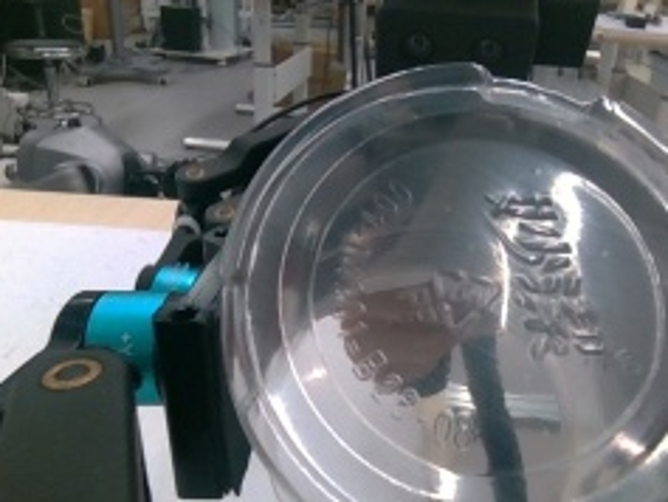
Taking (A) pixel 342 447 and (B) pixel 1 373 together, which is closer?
(A) pixel 342 447

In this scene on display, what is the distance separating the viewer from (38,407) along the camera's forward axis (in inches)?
2.64

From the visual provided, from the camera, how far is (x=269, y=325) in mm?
87

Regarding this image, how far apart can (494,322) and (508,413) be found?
0.013 meters

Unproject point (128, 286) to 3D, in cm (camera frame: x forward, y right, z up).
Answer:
(44.8, -14.6, -2.5)

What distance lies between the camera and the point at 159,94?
3.565 m

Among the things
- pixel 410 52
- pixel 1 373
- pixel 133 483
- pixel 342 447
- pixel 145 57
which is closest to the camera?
pixel 133 483

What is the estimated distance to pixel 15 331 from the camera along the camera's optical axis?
15.36 inches

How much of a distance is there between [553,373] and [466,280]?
0.058 feet

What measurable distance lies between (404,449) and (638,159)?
0.175 ft

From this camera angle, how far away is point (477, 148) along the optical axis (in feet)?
0.290

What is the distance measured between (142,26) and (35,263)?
4160mm

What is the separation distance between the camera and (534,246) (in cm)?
8.4

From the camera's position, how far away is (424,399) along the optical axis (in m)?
0.084

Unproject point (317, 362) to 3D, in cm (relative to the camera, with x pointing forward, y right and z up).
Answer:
(8.6, -0.2, -1.6)

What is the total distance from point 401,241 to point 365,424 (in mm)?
26

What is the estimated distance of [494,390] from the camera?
83mm

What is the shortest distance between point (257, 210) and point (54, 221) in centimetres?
52.6

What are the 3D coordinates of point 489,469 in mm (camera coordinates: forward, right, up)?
(80, 21, -29)

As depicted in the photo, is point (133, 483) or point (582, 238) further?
point (582, 238)

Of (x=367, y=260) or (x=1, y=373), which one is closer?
(x=367, y=260)

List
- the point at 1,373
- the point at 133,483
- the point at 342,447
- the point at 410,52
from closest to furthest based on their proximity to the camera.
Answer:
the point at 133,483, the point at 342,447, the point at 410,52, the point at 1,373

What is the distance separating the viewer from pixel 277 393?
0.084m
